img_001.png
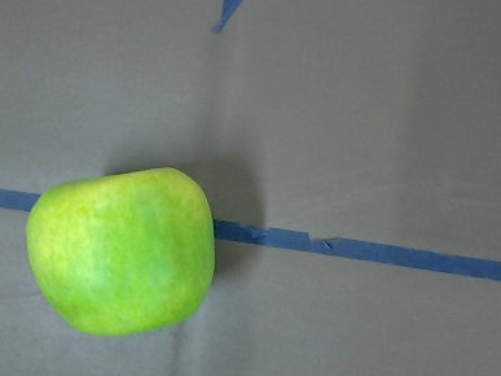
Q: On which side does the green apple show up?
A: left
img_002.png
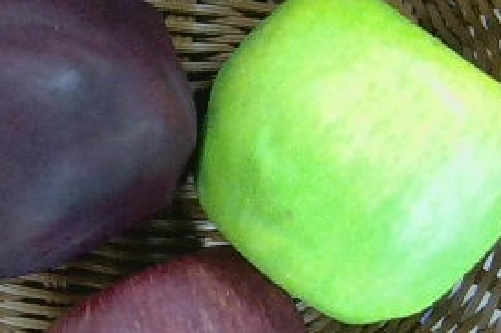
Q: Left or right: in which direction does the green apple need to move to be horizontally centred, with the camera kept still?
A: left
